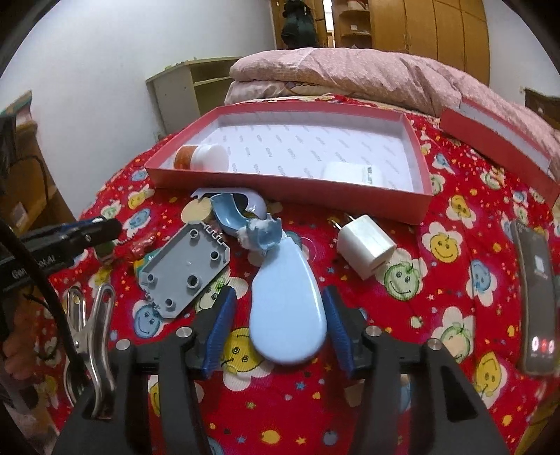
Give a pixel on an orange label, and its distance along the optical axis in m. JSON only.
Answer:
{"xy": [185, 157], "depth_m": 0.180}

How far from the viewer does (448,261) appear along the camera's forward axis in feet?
0.40

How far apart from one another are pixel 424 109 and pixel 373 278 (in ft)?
2.27

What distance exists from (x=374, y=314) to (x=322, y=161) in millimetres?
155

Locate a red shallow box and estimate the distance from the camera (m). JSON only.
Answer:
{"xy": [280, 191], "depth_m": 0.162}

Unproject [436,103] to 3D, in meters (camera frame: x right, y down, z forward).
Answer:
(0.488, -0.411, 0.442)

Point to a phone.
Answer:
[536,298]

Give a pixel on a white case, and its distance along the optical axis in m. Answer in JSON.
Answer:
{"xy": [352, 174], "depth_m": 0.157}

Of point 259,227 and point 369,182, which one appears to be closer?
point 259,227

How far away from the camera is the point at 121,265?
0.16m

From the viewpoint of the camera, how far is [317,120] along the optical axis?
265mm

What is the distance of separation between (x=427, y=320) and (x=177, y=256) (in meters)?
0.17

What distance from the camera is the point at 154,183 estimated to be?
21.8 cm

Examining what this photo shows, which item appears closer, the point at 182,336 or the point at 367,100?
the point at 182,336

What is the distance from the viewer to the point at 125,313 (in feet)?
0.42

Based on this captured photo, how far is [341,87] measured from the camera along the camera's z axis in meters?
0.56

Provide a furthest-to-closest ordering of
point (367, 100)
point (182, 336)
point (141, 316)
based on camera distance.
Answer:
1. point (367, 100)
2. point (141, 316)
3. point (182, 336)

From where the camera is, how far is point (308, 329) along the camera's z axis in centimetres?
9.1

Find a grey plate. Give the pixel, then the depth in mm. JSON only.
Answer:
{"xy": [186, 268], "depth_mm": 138}

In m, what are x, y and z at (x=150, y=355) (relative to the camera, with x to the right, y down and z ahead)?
(-0.050, 0.046, 0.062)

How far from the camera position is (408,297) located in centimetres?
11.3

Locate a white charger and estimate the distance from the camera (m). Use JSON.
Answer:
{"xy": [366, 245], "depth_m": 0.115}
